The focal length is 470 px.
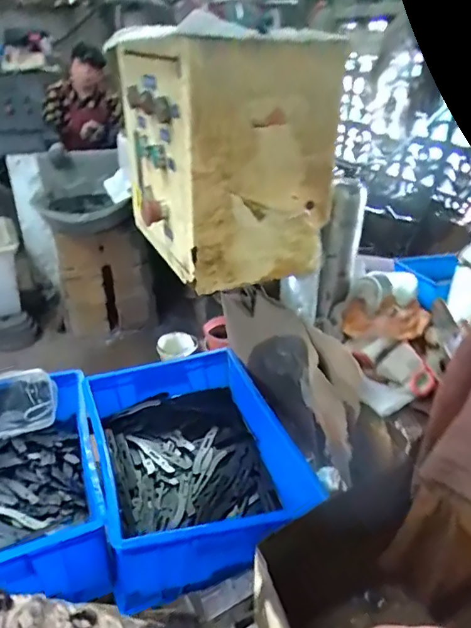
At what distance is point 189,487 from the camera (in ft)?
2.596

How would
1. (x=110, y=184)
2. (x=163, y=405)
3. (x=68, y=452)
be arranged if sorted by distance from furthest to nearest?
1. (x=110, y=184)
2. (x=163, y=405)
3. (x=68, y=452)

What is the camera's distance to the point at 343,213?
0.735 metres

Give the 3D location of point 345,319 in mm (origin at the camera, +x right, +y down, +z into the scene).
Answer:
(176, 9, 744)

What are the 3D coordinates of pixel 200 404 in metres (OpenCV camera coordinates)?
(-0.073, 0.190, 0.984)

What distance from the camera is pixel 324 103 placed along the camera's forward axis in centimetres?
55.2

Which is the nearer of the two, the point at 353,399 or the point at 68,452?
the point at 353,399

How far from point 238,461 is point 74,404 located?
1.188 ft

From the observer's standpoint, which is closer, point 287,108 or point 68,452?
point 287,108

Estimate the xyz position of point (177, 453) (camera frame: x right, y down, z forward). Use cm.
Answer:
(-10.6, 25.4, 85.0)

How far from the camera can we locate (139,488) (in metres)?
0.768

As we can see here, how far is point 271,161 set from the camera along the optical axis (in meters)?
0.577

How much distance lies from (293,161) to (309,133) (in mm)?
38

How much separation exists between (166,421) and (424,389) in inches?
21.18

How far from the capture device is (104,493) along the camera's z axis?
0.653 meters

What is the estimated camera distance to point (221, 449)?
0.859m

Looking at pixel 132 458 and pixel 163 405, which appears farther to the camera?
pixel 163 405

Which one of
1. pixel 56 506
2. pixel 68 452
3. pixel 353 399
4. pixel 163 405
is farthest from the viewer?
pixel 163 405

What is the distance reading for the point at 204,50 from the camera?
18.55 inches

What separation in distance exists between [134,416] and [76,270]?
166.1 cm

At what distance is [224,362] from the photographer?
996 mm

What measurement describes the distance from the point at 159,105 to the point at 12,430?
24.97 inches

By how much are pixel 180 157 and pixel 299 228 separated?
185mm
